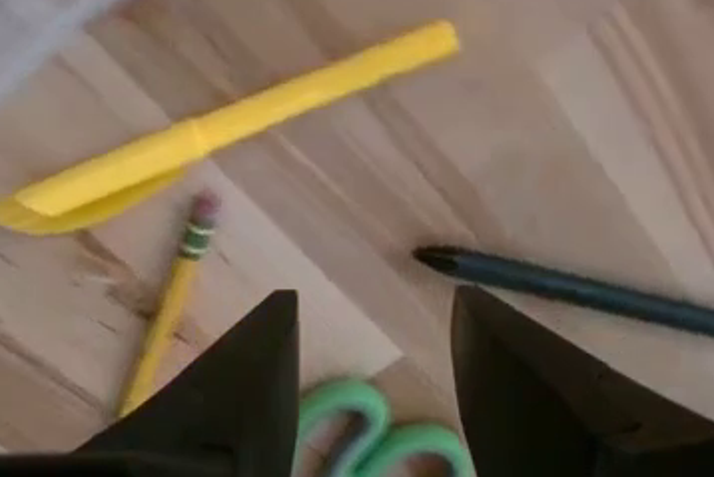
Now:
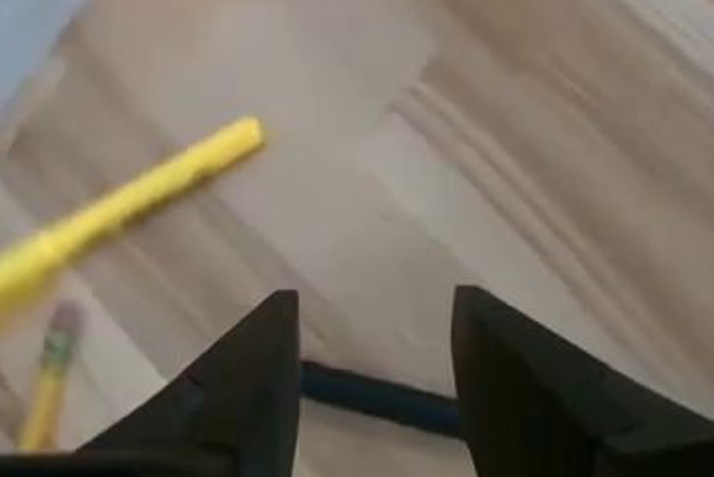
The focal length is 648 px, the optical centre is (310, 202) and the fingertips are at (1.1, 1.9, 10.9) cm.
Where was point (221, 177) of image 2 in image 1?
[393, 75]
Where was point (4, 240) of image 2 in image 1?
[124, 130]
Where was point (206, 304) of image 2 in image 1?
[361, 195]
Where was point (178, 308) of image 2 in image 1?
[331, 198]
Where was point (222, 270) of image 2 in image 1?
[381, 164]
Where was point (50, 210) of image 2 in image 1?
[179, 92]
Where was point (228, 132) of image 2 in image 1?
[414, 38]
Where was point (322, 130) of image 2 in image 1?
[510, 38]
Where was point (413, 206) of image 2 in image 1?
[580, 120]
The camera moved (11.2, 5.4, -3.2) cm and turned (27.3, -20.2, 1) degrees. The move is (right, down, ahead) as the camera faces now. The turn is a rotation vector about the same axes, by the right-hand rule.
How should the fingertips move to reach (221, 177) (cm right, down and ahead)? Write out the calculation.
In image 1: (393, 75)
Lens distortion: small
With the camera's turn undone = (393, 75) rotated by (-27.3, 20.2, -1) degrees = (657, 394)
Parallax in x = 657 - 221 = 436 px
Pixels from centre = 657 - 310 = 347 px
Depth = (focal length * move right - pixels from centre * move ahead) / parallax = (648 * 11.2 - 347 * (-3.2)) / 436 = (7257.6 - (-1110.4)) / 436 = 8368 / 436 = 19.2 cm
Right of the camera = (x - centre x) * depth / focal length = (221 - 310) * 19.2 / 648 = -2.6 cm
Down from the camera = (y - centre y) * depth / focal length = (177 - 202) * 19.2 / 648 = -0.7 cm
Offset = (right, down, depth) - fingertips = (-2.6, -0.7, 19.2) - (1.1, 1.9, 10.9) = (-3.7, -2.6, 8.3) cm
Between the fingers? no
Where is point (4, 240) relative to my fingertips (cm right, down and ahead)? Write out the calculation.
In image 1: (124, 130)
Lens distortion: small
With the camera's turn undone = (124, 130) rotated by (-27.3, 20.2, -1) degrees = (359, 452)
Parallax in x = 359 - 4 = 355 px
Pixels from centre = 359 - 310 = 49 px
Depth = (focal length * move right - pixels from centre * move ahead) / parallax = (648 * 11.2 - 49 * (-3.2)) / 355 = (7257.6 - (-156.8)) / 355 = 7414.4 / 355 = 20.9 cm
Right of the camera = (x - centre x) * depth / focal length = (4 - 310) * 20.9 / 648 = -9.9 cm
Down from the camera = (y - centre y) * depth / focal length = (240 - 202) * 20.9 / 648 = 1.2 cm
Offset = (right, down, depth) - fingertips = (-9.9, 1.2, 20.9) - (1.1, 1.9, 10.9) = (-11.0, -0.7, 10.0) cm
Between the fingers? no
